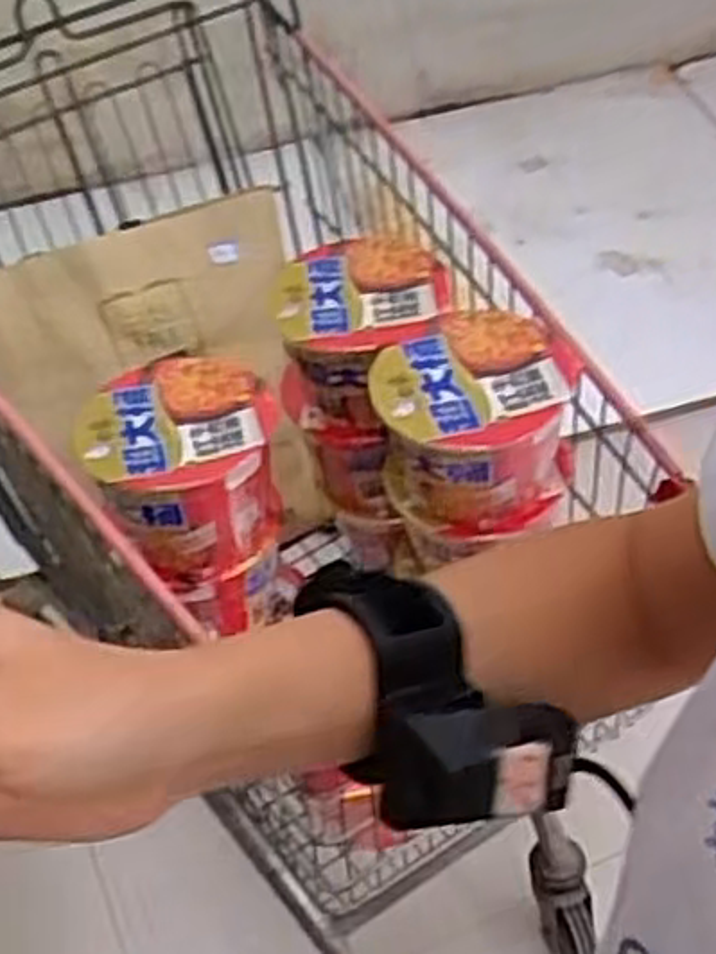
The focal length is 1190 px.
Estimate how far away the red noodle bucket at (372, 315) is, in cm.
98.4
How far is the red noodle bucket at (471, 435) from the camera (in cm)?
91.1
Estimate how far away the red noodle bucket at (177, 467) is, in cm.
91.6
